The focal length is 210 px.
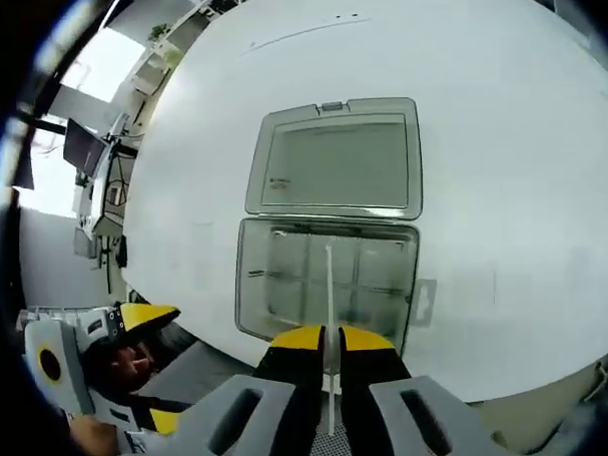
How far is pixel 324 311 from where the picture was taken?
205mm

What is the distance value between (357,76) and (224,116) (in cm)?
22.9

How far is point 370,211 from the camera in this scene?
0.550ft

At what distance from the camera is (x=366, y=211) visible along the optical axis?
169 mm

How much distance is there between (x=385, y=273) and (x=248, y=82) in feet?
1.229

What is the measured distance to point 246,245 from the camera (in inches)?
8.18

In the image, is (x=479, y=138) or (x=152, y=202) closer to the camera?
(x=479, y=138)

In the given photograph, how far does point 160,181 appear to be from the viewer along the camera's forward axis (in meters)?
0.391

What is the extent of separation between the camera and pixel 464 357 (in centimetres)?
13.6

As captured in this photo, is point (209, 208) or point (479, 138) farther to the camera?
point (209, 208)

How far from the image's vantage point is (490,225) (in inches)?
5.63

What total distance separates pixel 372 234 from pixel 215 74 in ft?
1.644

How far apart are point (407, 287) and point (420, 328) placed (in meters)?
0.045

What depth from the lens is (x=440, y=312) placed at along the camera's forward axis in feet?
0.514

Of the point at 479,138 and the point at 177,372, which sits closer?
the point at 479,138

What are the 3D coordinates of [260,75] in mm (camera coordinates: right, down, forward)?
(-83, -268, 297)

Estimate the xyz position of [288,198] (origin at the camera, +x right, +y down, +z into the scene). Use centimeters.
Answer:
(-1.5, -2.8, 20.1)

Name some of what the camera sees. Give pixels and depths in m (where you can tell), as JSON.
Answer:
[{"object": "thin white divider", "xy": [329, 289]}, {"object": "hinged lid", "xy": [338, 158], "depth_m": 0.198}, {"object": "white table", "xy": [508, 158]}]
